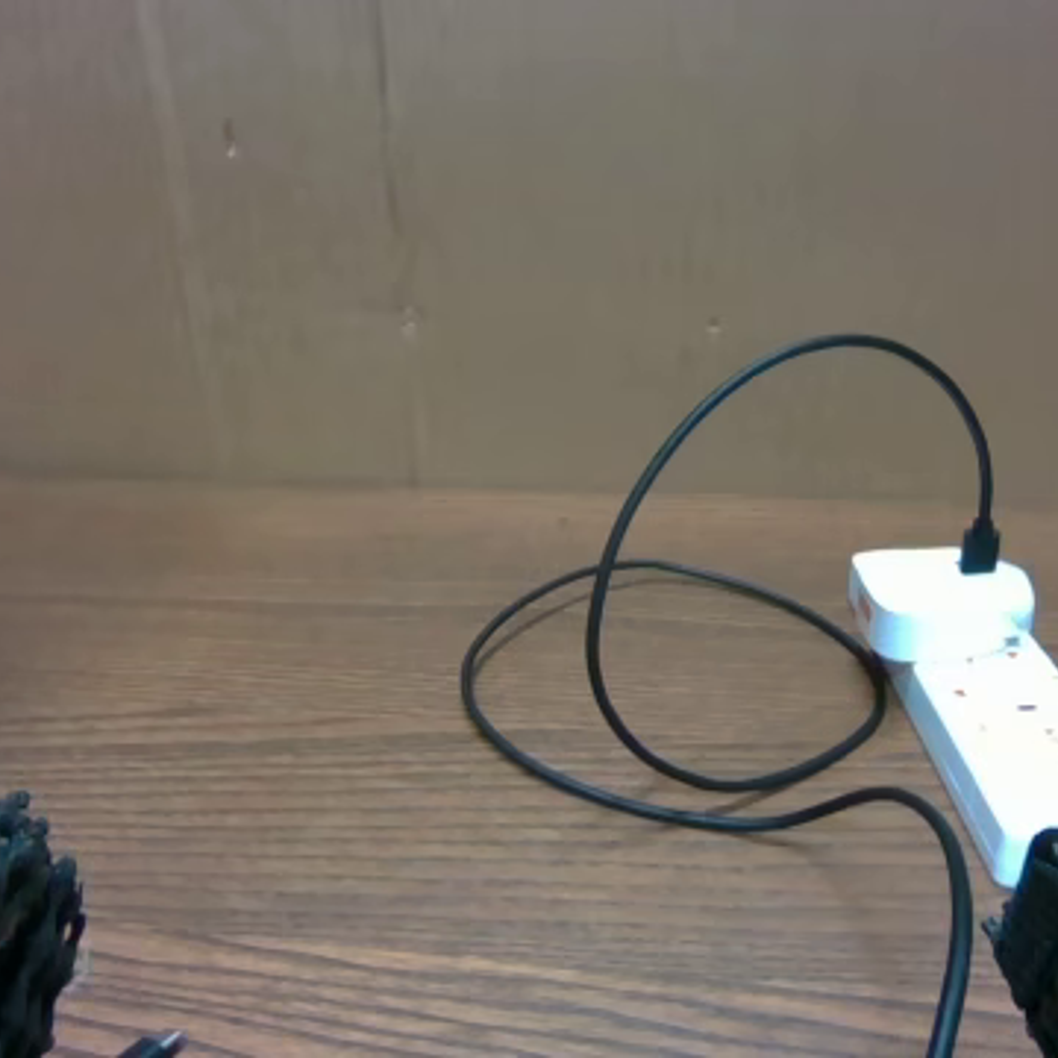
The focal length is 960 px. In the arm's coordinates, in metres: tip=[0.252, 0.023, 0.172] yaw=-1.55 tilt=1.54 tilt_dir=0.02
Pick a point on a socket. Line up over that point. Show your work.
Socket: pixel (1021, 721)
Going straight down, the gripper lands: below the image
Offset right in the image ≈ 0.176 m
Offset up in the image ≈ 0.227 m
Image right, in the arm's axes = (cos(yaw), sin(yaw)) = (cos(-1.55), sin(-1.55)) = (0.021, -1.000)
Image up, in the arm's axes = (-sin(yaw), cos(yaw)) = (1.000, 0.021)
Move = offset right × image right + offset up × image up = 0.176 × (0.021, -1.000) + 0.227 × (1.000, 0.021) = (0.231, -0.171) m
Target = tip + move = (0.252, 0.023) + (0.231, -0.171) = (0.483, -0.148) m
Distance to move = √(0.231² + (-0.171)²) = 0.287 m
Lined up already (within 0.02 m)? 0.287 ≥ 0.02, so no
